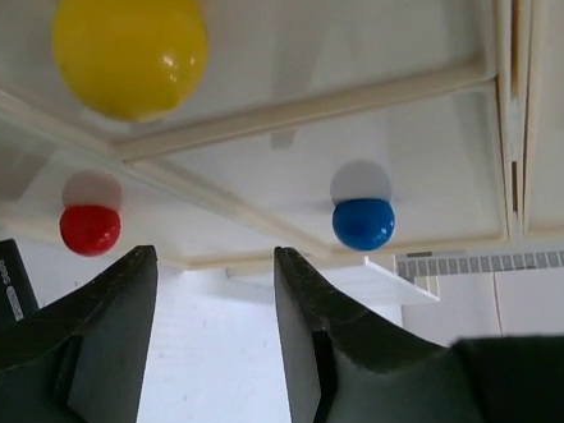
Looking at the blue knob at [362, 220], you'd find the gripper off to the left in this shot.
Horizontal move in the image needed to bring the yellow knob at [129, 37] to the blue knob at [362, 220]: right.
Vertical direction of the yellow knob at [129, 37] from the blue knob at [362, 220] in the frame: up
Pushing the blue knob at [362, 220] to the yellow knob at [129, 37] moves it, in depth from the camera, closer
